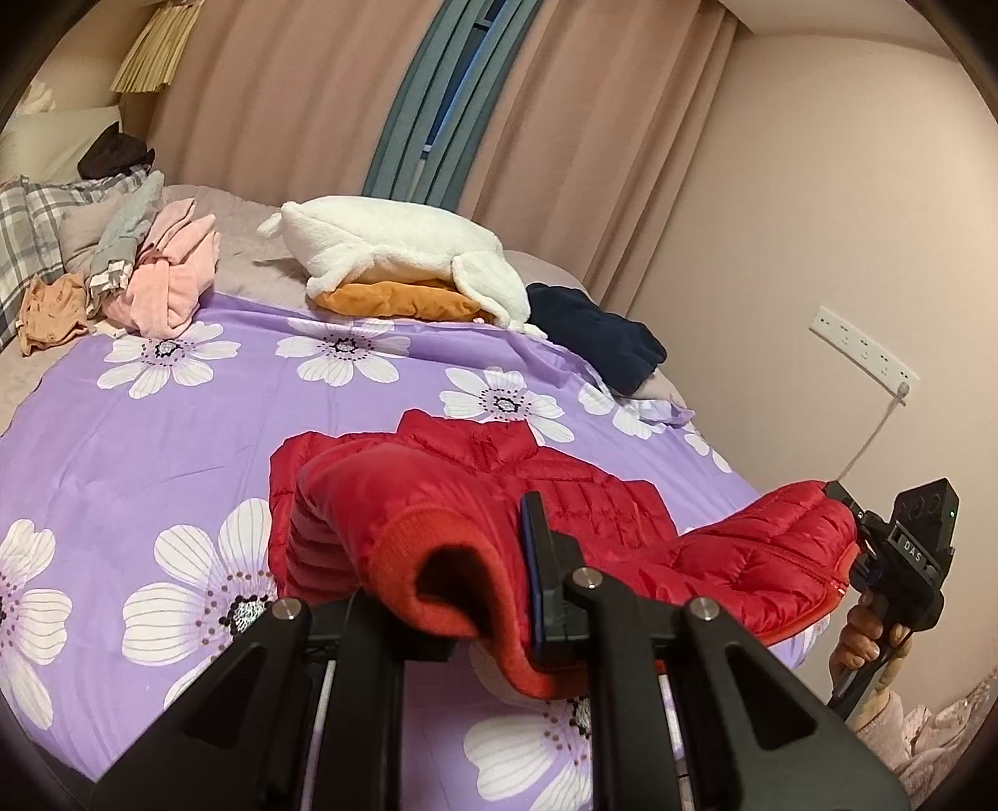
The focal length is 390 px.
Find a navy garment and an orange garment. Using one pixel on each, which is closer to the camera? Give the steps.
Navy garment: at (598, 337), depth ~ 78.9 cm
Orange garment: at (403, 301), depth ~ 64.7 cm
Comparison: 64.7 < 78.9
Answer: orange garment
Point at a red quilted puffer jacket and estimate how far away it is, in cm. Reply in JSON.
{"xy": [580, 498], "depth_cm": 45.4}
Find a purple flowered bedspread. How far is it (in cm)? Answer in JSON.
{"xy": [187, 425], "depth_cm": 35.1}
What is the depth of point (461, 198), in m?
1.247
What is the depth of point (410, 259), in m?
0.647
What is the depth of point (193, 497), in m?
0.285
